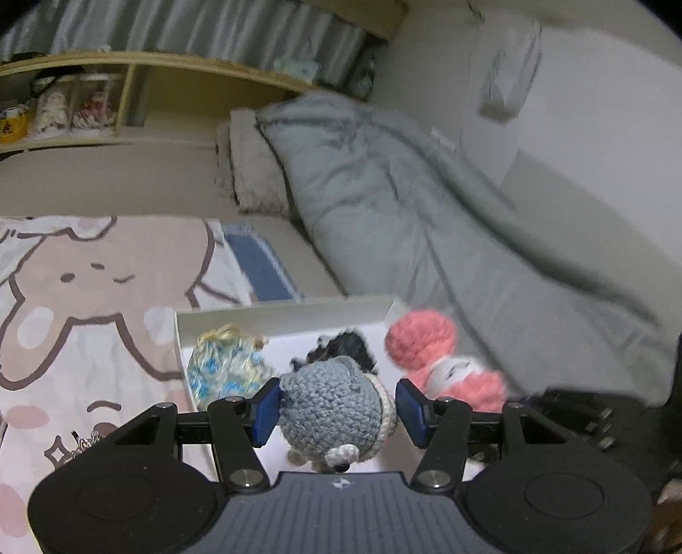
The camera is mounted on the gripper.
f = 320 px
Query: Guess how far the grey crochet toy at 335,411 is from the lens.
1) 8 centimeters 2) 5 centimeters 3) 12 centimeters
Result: 3
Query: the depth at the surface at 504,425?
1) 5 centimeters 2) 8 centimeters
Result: 2
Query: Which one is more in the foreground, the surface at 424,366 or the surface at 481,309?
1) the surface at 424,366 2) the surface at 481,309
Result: 1
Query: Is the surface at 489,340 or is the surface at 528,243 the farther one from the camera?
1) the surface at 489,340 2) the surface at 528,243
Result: 2
